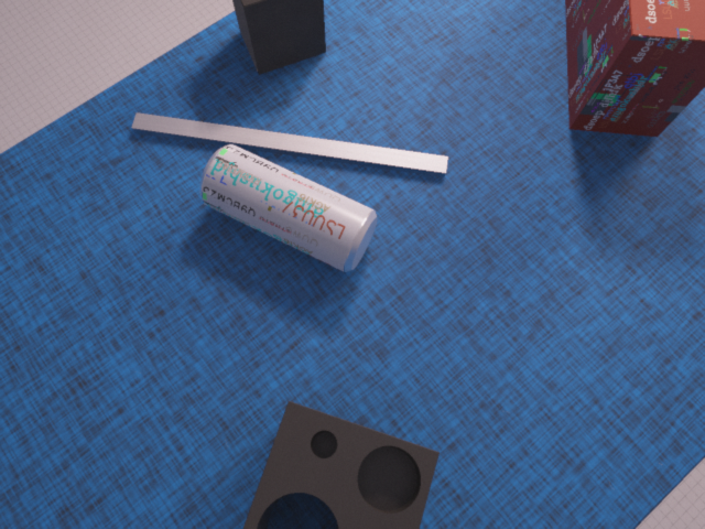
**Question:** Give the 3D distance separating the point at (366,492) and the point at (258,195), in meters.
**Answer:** 0.22 meters.

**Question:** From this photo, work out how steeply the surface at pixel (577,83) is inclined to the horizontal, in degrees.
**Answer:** 90 degrees.

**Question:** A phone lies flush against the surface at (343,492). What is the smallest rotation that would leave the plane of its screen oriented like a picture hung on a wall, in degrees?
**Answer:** 90 degrees.

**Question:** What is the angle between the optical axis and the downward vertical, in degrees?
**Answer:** 19 degrees.

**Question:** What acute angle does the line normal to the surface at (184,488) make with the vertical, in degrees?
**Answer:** 0 degrees.

